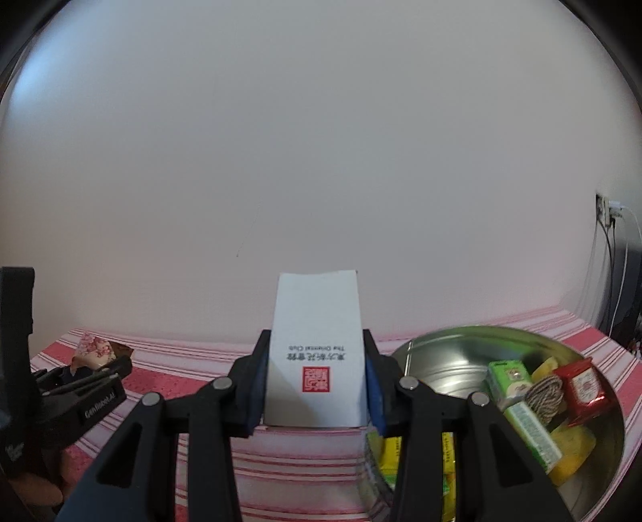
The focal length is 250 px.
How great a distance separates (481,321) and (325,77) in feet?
1.551

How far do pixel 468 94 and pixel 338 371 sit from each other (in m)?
0.410

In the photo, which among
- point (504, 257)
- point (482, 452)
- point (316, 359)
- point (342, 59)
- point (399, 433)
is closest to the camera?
point (482, 452)

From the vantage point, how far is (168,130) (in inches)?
11.07

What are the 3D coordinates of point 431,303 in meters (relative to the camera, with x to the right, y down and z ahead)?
(0.184, 0.055, 0.369)

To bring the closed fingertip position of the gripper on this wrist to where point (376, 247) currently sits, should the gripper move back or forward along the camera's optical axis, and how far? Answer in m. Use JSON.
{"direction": "forward", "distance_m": 0.210}

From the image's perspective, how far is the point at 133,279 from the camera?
14.68 inches

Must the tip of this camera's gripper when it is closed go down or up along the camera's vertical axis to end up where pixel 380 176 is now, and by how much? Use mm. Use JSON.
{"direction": "up", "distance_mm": 158}

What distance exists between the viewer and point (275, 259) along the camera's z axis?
13.84 inches

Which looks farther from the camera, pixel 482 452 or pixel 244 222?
pixel 244 222

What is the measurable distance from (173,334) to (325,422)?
42.0 cm

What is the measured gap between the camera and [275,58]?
9.59 inches

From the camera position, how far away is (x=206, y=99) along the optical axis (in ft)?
0.872

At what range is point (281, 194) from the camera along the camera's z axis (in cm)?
31.8

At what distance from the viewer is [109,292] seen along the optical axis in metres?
0.382

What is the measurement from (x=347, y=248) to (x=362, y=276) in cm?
4.7

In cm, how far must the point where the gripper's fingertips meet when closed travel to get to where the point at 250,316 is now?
27.9

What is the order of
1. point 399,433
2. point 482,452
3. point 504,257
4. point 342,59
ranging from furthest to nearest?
point 504,257, point 342,59, point 399,433, point 482,452

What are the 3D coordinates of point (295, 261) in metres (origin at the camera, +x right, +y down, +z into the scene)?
(-0.031, -0.011, 0.351)

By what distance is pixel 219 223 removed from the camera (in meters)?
0.333

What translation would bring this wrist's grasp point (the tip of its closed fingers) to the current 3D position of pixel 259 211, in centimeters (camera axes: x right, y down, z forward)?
(-8.1, -11.5, 19.7)

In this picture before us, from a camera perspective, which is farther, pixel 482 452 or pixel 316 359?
pixel 316 359

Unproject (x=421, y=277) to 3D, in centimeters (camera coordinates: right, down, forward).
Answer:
(15.7, 1.3, 35.4)

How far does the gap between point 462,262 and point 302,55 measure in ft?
1.265

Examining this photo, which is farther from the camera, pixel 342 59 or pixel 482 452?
pixel 342 59

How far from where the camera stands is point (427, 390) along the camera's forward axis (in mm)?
72

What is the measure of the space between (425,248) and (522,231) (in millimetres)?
210
